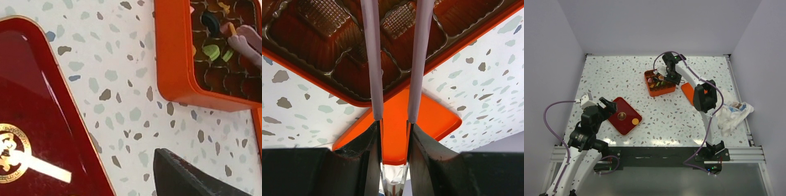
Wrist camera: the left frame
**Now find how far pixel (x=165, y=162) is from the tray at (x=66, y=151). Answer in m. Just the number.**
0.230

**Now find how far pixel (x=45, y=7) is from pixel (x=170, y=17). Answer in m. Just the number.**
0.175

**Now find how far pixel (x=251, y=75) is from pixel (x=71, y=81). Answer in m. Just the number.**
0.305

